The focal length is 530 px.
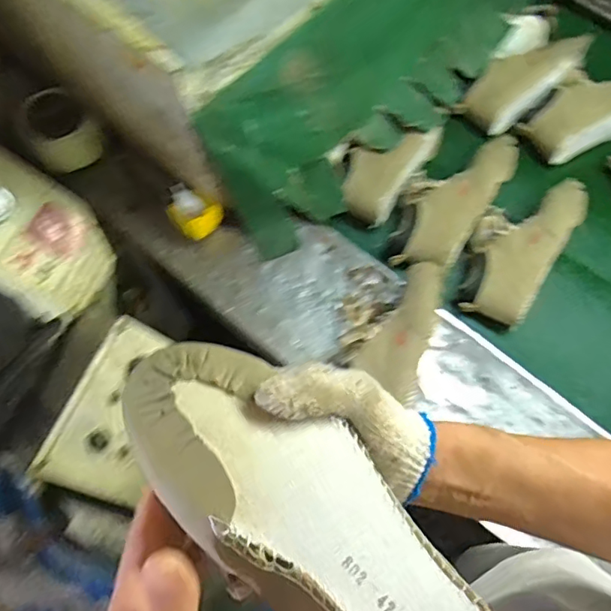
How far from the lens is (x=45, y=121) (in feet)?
2.954

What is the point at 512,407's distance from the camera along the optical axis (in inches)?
31.84

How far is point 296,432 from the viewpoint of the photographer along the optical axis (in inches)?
12.30

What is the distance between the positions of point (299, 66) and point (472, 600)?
69.7 centimetres

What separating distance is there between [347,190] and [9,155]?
56.4cm

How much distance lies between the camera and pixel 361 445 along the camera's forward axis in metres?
0.322

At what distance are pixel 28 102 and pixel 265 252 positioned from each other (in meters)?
0.458

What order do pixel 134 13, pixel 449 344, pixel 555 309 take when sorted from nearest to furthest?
pixel 134 13 < pixel 449 344 < pixel 555 309

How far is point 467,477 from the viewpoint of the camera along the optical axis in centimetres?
34.8

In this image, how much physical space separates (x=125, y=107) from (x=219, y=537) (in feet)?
2.380

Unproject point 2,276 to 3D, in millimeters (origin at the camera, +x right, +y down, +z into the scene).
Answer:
(-482, -46, 868)

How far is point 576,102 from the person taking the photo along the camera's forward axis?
3.216 ft

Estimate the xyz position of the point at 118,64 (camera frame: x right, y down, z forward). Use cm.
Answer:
(-24.3, -31.5, 69.8)

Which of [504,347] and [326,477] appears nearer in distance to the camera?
[326,477]

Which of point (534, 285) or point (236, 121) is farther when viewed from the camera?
point (534, 285)

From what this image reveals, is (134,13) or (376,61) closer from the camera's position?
(134,13)

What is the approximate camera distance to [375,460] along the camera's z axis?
12.88 inches

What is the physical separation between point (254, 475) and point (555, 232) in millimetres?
749

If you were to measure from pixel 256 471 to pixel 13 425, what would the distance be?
712 millimetres

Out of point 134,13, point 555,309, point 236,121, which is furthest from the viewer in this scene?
point 555,309

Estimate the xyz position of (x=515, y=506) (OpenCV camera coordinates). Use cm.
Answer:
(14.1, 13.4, 35.3)

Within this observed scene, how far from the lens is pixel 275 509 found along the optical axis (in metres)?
0.293

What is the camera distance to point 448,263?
86.7 cm
